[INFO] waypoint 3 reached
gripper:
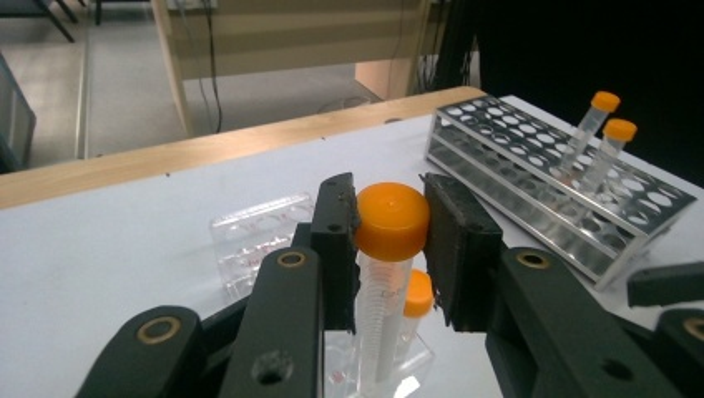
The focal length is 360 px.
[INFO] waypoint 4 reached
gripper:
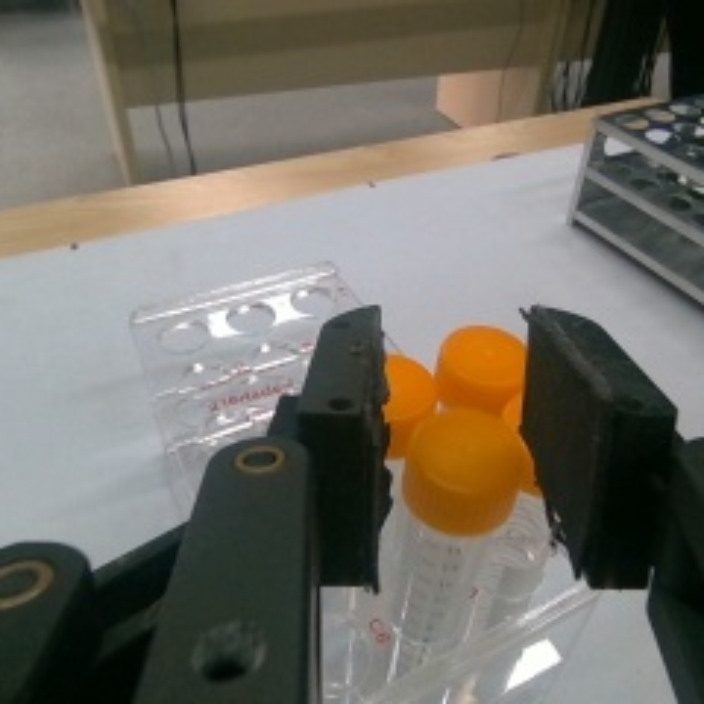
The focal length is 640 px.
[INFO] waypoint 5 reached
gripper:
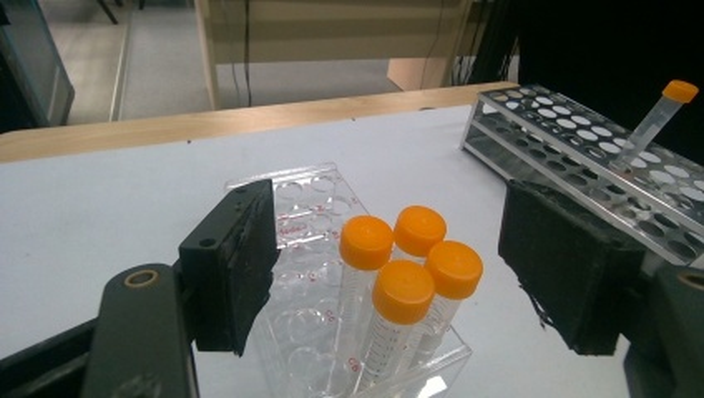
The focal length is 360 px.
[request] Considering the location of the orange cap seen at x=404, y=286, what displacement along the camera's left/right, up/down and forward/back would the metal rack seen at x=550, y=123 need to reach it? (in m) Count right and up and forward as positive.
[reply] [-0.175, -0.103, -0.227]
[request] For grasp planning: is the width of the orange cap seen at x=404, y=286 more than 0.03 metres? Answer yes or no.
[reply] No.
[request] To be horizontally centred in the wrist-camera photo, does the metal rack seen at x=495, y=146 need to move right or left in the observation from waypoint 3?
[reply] left
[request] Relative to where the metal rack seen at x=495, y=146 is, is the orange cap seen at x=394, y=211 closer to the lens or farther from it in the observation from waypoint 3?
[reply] closer
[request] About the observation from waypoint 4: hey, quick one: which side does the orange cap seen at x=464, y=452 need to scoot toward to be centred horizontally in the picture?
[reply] left
